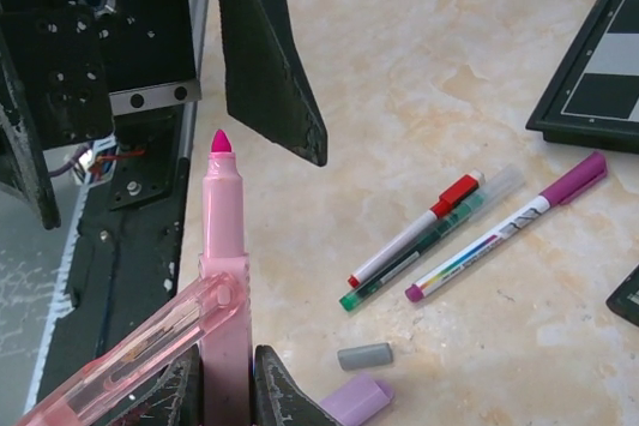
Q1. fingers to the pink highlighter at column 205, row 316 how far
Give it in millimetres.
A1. Around 29 millimetres.

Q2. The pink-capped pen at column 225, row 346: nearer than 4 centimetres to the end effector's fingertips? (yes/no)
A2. Yes.

